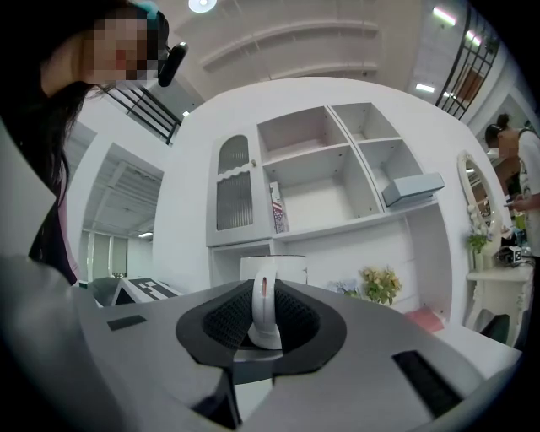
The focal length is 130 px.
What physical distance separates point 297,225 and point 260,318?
2.005ft

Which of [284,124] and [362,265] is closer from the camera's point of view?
[362,265]

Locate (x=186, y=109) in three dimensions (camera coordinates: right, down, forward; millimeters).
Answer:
(-2360, -3049, 2644)

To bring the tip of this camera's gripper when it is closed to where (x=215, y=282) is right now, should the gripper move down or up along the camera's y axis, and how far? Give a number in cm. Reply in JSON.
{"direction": "down", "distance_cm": 23.3}

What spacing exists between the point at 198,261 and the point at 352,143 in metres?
1.136

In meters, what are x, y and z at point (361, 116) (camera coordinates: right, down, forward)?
(0.564, -0.607, 0.558)

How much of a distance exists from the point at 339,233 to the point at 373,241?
18.3 cm

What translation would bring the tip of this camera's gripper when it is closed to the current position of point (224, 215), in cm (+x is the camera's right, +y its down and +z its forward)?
(-18.6, -5.2, 42.2)

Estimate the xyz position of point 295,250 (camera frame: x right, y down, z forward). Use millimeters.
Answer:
(139, 182, 645)

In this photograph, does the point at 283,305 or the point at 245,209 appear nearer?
the point at 283,305

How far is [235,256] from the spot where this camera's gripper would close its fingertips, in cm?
60.3

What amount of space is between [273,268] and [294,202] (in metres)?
0.628

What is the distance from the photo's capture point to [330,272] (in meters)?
0.562

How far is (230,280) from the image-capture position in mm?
573

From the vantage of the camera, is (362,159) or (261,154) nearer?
(362,159)

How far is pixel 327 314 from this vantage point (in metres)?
0.052

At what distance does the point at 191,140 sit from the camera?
1.375m

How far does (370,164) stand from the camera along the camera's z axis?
0.565 metres

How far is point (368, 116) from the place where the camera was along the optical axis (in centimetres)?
53.8

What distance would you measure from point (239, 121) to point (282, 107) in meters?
0.461

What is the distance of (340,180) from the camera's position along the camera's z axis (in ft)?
2.159

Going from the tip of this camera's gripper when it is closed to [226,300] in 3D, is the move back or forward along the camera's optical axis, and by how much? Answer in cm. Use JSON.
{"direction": "back", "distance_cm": 3.9}

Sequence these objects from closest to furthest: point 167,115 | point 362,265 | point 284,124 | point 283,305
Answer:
point 283,305 → point 362,265 → point 284,124 → point 167,115

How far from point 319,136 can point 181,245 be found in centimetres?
133.9

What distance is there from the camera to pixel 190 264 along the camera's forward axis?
0.846 metres

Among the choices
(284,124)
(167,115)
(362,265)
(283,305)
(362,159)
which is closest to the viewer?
(283,305)

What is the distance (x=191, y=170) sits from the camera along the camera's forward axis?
1.154 meters
